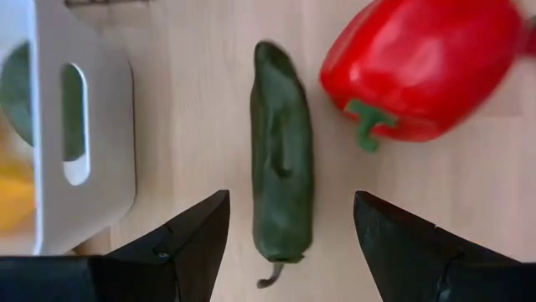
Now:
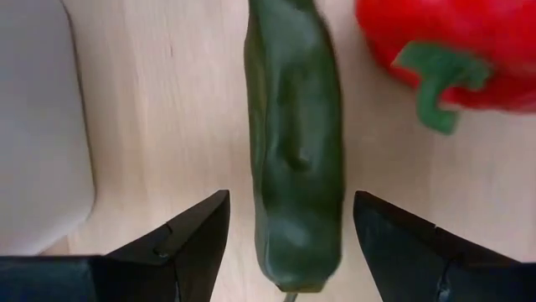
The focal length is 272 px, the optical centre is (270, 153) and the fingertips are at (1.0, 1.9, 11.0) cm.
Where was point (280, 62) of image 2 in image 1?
[273, 109]
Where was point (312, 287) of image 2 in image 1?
[292, 258]
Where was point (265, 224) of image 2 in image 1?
[260, 215]
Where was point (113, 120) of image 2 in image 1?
[154, 142]
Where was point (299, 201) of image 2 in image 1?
[284, 198]
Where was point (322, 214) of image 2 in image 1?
[299, 207]
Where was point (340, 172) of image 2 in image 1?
[311, 177]
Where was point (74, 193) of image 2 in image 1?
[120, 194]
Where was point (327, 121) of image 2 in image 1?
[302, 146]
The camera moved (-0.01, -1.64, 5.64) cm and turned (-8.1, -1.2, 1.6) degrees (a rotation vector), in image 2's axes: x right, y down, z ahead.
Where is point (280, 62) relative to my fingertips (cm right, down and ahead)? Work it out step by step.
Match in image 1: (273, 109)
Lens distortion: small
Corrected for the turn = (273, 109) rotated by (8.1, 1.2, -1.6) degrees = (277, 68)
Shift in y = 68 − 62 = 6 px, too small to triangulate
Depth ≈ 9.0 cm
Right of the camera = (x − centre x) × depth / focal length = (280 − 270) × 9.0 / 272 = 0.3 cm
Down from the camera = (y − centre y) × depth / focal length = (62 − 153) × 9.0 / 272 = -3.0 cm
Offset = (right, down, depth) − fingertips = (0.3, -3.0, 9.0) − (1.0, 1.9, 11.0) = (-0.7, -4.9, -2.0) cm
Would the fingertips close on that exact spot? no
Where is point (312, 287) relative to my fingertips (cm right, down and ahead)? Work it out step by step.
Match in image 1: (292, 258)
Lens distortion: small
Corrected for the turn = (292, 258) rotated by (8.1, 1.2, -1.6) degrees = (299, 215)
Shift in y = 215 − 287 = -72 px
Pixels from centre = 215 − 153 = 62 px
Depth = (focal length × move down − pixels from centre × move ahead) / shift = (272 × (-1.64) − 62 × 5.64) / (-72) = (-446.08 − 349.68) / (-72) = -795.76 / (-72) = 11.1 cm
Right of the camera = (x − centre x) × depth / focal length = (312 − 270) × 11.1 / 272 = 1.7 cm
Down from the camera = (y − centre y) × depth / focal length = (287 − 153) × 11.1 / 272 = 5.5 cm
Offset = (right, down, depth) − fingertips = (1.7, 5.5, 11.1) − (1.0, 1.9, 11.0) = (0.7, 3.6, 0.1) cm
Would the fingertips close on that exact spot? no
